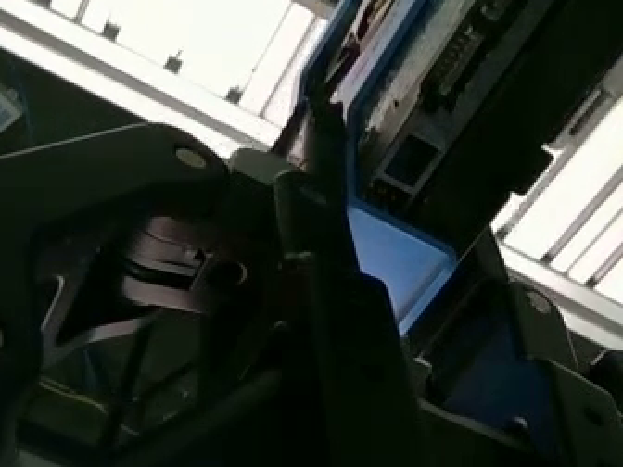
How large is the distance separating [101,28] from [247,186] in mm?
347

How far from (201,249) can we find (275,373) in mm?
28

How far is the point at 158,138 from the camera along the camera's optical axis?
108mm

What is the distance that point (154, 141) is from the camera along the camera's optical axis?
0.107 m

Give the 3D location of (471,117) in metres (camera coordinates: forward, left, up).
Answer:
(0.111, -0.024, 0.018)

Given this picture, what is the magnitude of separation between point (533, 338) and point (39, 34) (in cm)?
39.2

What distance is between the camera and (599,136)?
1.473ft

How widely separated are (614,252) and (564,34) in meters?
0.429

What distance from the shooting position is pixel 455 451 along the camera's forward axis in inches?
3.33

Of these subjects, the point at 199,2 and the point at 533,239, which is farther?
the point at 533,239

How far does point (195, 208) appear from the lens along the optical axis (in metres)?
0.106

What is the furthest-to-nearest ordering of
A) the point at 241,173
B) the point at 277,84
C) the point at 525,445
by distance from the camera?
the point at 277,84 > the point at 241,173 > the point at 525,445

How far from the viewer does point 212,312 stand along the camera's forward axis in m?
0.110

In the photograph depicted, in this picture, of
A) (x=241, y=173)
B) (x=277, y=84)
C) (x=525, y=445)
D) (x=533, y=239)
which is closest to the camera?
(x=525, y=445)

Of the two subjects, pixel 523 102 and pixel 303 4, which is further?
pixel 303 4

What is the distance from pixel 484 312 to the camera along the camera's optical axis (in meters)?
0.125

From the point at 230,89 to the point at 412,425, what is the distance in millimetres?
386

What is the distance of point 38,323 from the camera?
0.071 m

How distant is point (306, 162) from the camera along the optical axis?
0.409ft

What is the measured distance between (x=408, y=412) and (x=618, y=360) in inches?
2.19

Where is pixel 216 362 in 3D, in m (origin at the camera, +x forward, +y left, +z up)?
(0.105, 0.013, -0.018)

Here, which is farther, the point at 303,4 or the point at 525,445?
the point at 303,4

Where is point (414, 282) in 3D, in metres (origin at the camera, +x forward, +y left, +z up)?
(0.122, -0.017, -0.008)
